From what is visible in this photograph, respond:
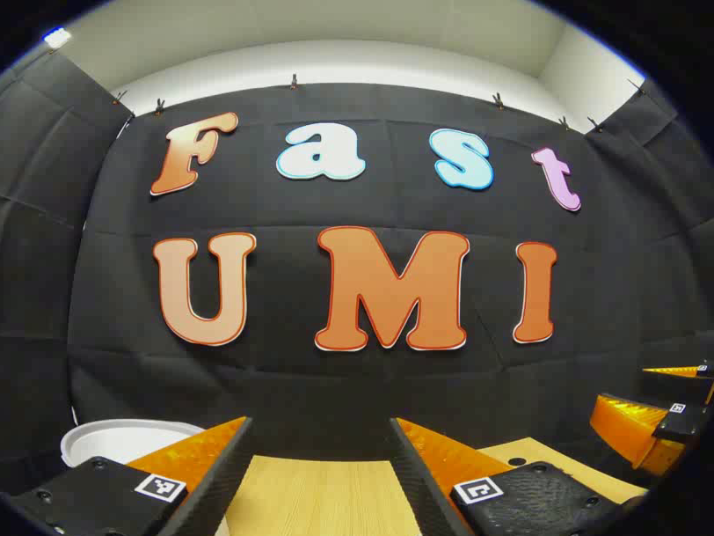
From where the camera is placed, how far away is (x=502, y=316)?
628 mm

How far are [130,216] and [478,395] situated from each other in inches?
43.02

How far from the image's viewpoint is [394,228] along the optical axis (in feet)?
2.126

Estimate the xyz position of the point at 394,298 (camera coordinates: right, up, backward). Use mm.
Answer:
(82, -74, -602)

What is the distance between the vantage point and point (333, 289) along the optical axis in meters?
0.596

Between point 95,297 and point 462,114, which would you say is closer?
point 95,297

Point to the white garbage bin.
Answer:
(127,437)

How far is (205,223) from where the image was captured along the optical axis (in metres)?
0.618

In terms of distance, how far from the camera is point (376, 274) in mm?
608

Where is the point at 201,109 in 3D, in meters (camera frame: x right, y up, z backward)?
(-0.491, 0.634, -0.706)

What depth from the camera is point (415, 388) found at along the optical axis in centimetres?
59.5

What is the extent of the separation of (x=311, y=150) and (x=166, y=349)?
2.281 ft

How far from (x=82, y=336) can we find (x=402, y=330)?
0.915 meters

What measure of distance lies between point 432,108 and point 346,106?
0.273m

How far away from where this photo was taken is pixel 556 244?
0.694 m

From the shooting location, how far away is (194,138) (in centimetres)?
68.0

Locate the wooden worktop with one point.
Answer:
[302, 508]
